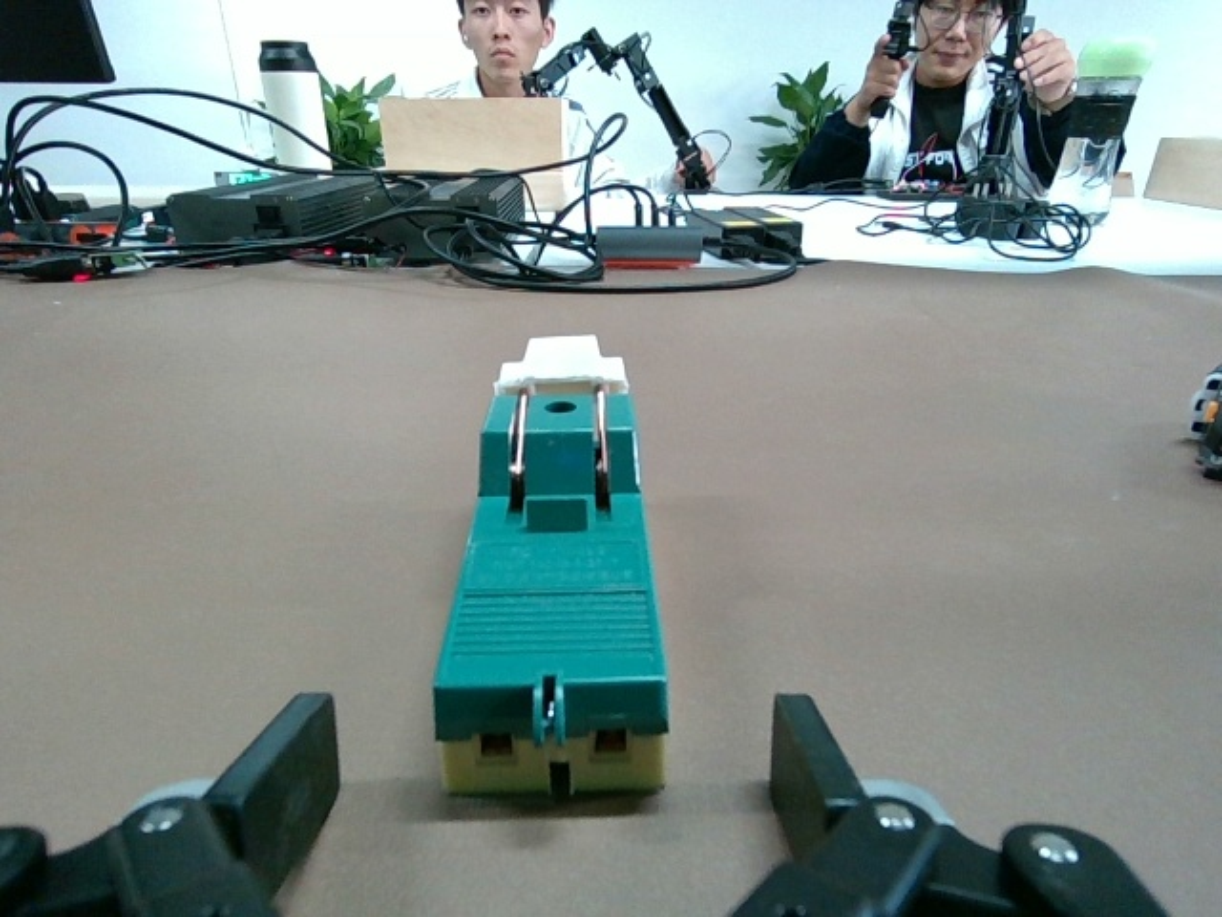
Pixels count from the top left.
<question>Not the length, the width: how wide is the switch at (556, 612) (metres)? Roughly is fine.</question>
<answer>About 0.04m, judging by the image.</answer>
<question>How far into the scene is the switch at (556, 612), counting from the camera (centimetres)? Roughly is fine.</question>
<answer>The depth is 15cm.</answer>
